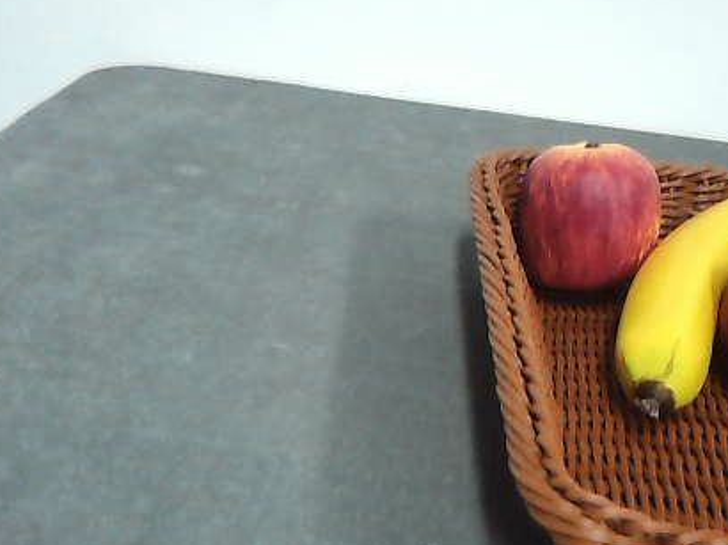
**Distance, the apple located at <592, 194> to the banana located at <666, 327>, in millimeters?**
My estimate is 79 mm.

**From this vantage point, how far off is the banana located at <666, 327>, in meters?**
It's 0.327 m away.

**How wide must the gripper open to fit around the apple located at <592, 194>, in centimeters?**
6.5 cm

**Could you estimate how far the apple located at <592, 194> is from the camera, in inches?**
Its depth is about 14.5 in.

